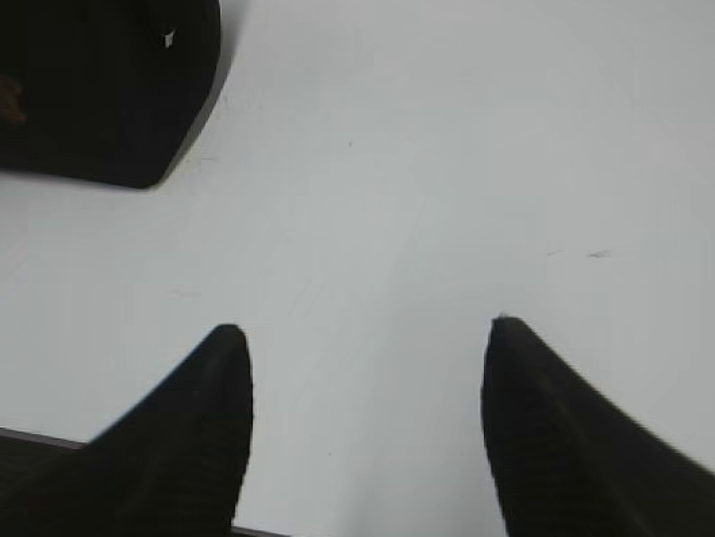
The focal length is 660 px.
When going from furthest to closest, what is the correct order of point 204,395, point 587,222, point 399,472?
point 587,222 > point 399,472 > point 204,395

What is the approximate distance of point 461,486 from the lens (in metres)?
0.31

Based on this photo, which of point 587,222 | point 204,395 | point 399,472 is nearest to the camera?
point 204,395

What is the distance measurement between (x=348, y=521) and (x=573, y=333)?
0.491ft

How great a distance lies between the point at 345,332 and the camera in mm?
354

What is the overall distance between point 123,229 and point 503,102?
25.3 centimetres

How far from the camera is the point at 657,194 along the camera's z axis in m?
0.40

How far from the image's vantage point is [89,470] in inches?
3.00

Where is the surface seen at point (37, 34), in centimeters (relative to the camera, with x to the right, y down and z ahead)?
(-16.4, -12.0, 34.2)

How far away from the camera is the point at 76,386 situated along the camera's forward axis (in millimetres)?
342

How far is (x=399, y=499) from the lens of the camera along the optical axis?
31.1 cm

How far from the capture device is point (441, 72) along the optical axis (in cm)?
45.1

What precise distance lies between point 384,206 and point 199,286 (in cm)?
11.6

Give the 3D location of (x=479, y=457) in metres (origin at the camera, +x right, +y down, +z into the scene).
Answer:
(0.058, 0.090, 0.320)

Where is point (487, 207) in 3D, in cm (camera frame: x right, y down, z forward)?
(7.8, -3.6, 39.3)

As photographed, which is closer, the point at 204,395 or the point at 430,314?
the point at 204,395

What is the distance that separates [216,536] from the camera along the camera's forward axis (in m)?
0.10

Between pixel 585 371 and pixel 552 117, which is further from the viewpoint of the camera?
pixel 552 117

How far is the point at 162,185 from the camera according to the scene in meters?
0.41

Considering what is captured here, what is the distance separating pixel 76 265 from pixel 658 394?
31.8 cm

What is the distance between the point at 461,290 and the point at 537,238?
0.188 feet

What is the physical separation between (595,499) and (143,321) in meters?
0.32

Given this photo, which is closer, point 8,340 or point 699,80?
point 8,340
